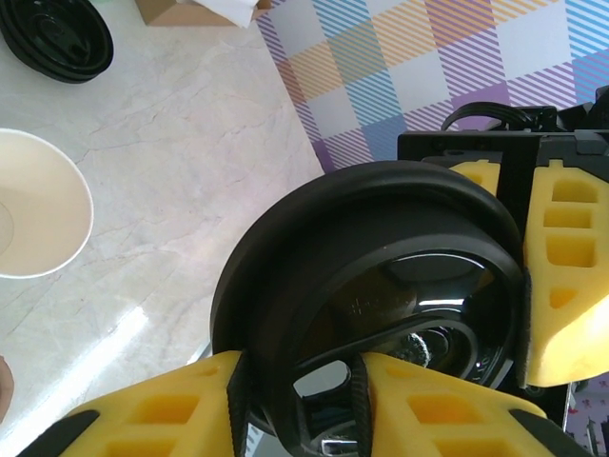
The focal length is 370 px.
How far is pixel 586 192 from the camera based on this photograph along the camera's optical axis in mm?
109

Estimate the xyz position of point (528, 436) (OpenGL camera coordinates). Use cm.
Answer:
(3.5, -3.2, -5.7)

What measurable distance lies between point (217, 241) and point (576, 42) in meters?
0.597

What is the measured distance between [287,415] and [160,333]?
36.1cm

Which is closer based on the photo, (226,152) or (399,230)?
(399,230)

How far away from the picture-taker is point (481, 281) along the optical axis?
0.296ft

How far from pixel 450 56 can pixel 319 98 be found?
25.1cm

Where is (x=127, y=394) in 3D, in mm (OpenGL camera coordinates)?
(-32, -31, -69)

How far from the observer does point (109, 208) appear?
1.239 feet

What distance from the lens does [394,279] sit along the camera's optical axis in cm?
8.2

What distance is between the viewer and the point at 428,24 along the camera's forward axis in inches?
23.90

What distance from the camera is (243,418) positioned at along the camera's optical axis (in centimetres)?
8.1

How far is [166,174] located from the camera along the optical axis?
0.440m

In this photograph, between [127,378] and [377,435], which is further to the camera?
[127,378]

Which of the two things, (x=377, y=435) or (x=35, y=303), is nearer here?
(x=377, y=435)

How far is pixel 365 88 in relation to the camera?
2.314ft

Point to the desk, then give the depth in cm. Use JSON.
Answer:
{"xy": [171, 190], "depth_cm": 44.4}

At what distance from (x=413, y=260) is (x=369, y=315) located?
0.61 inches
